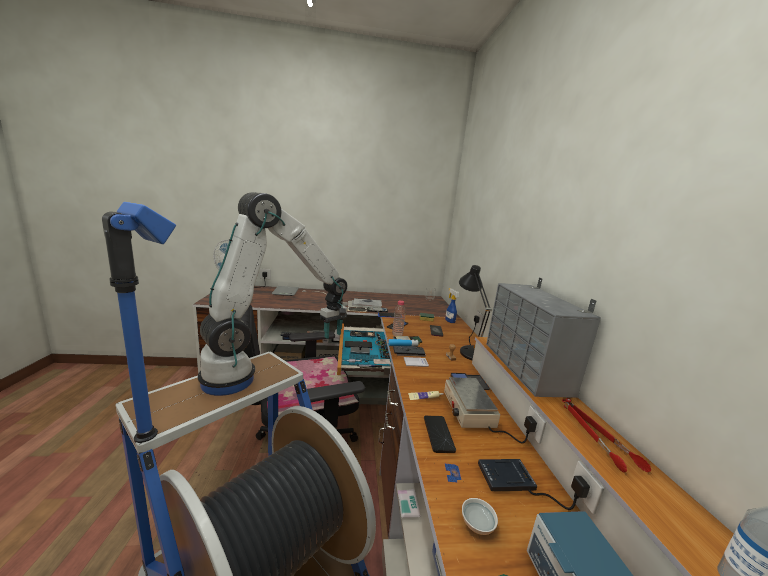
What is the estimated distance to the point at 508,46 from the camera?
1.723m

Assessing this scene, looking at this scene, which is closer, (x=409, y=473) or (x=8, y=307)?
(x=409, y=473)

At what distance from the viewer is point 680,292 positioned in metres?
0.757

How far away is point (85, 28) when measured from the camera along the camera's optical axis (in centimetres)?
194.2

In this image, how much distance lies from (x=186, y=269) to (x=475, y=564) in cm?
258.9

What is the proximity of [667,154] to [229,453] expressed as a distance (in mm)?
2343

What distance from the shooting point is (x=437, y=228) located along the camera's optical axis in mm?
2514

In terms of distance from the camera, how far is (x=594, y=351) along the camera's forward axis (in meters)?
1.006

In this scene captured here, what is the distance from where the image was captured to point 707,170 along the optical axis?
715mm

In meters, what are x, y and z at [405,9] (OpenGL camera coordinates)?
(0.126, 1.637, -1.788)

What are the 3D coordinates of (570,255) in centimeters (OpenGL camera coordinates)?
(70.0, 12.2, -114.2)

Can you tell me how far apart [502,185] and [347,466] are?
1.559 meters

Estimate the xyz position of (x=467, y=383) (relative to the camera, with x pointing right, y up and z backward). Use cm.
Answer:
(33.3, -38.0, -121.2)

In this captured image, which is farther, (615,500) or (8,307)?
(8,307)

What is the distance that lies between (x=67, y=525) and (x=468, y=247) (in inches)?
99.23

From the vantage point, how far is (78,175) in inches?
84.99

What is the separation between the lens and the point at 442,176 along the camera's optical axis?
240.5 centimetres

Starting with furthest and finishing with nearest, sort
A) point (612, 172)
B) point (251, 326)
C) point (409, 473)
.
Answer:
point (251, 326), point (409, 473), point (612, 172)

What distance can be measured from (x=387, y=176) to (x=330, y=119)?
57.2 centimetres

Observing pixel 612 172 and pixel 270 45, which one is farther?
pixel 270 45

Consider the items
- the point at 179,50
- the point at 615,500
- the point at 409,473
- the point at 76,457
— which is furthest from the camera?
the point at 179,50

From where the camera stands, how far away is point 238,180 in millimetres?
2269

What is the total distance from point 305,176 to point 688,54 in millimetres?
2071
